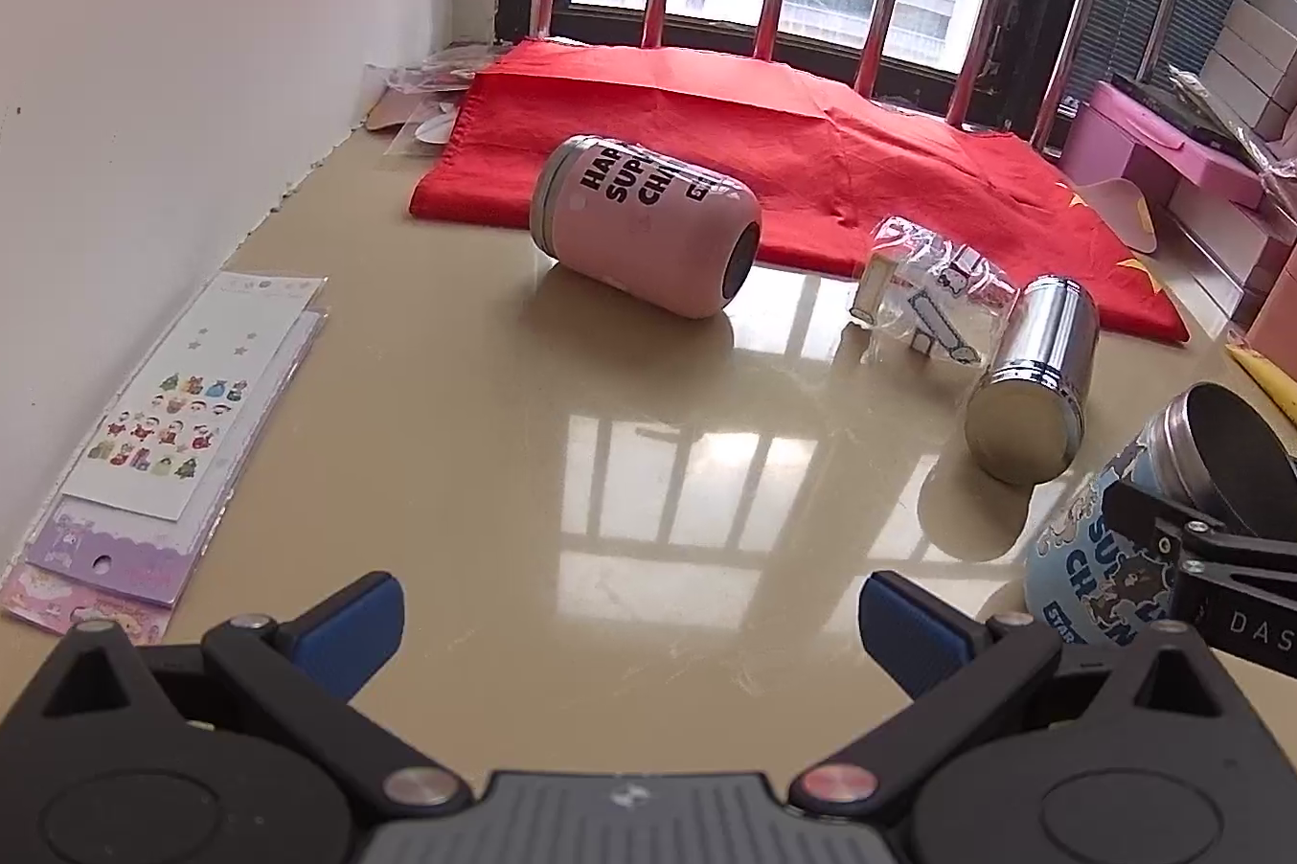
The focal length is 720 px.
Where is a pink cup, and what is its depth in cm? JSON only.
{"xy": [645, 222], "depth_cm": 35.3}
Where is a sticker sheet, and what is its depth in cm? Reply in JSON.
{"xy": [155, 443], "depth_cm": 27.6}
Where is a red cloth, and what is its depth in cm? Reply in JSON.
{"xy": [830, 162], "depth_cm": 54.2}
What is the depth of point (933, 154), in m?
0.595
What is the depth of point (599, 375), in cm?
35.5
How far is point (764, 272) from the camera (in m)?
0.448
